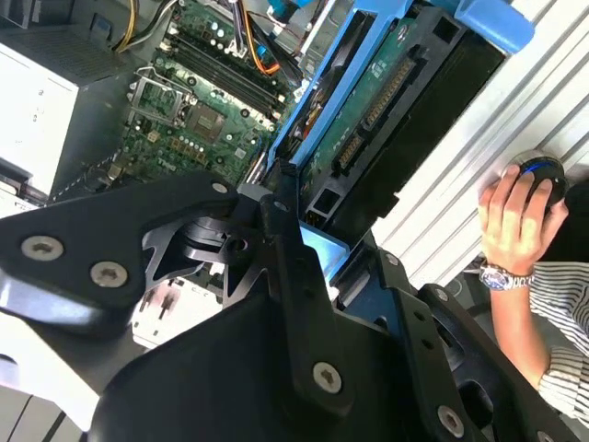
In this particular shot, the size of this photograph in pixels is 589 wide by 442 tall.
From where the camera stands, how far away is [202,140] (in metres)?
0.485

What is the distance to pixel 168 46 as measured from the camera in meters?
0.414

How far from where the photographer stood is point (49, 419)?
119.8 cm

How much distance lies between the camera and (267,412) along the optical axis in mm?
60

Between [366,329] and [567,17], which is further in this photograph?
[567,17]

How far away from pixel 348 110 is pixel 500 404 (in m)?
0.100

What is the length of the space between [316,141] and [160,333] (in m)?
0.677

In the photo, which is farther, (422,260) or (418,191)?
(422,260)

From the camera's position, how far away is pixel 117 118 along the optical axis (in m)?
0.452

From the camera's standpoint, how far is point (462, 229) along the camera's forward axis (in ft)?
1.801

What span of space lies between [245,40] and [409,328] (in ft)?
1.244

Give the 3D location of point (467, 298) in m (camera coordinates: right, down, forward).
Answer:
(0.403, 0.184, 0.839)

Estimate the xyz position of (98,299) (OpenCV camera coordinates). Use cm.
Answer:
(-3.3, 1.4, 6.2)

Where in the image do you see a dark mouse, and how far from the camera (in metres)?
(543, 176), 0.448 metres

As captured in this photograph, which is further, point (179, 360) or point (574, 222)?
point (574, 222)

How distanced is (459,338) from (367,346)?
3.8cm

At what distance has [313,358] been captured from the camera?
6.6 cm

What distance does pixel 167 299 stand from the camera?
0.649m
